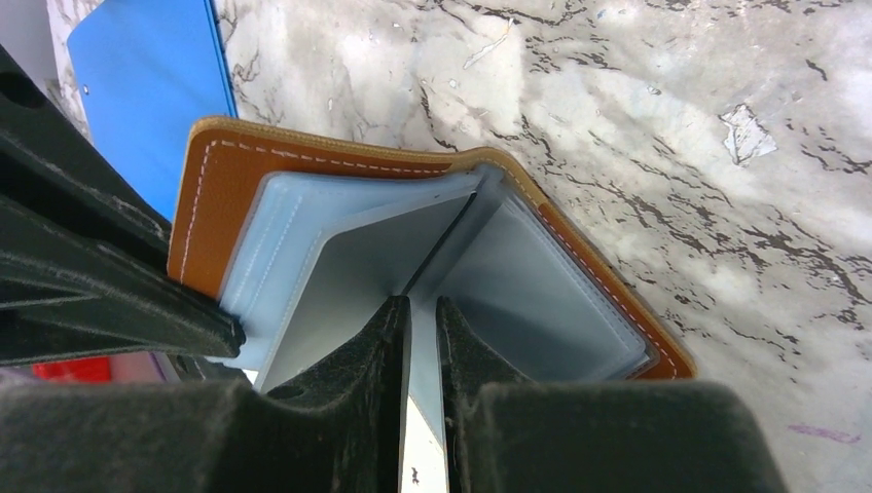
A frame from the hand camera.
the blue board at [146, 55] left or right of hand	Left.
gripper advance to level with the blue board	0.189 m.
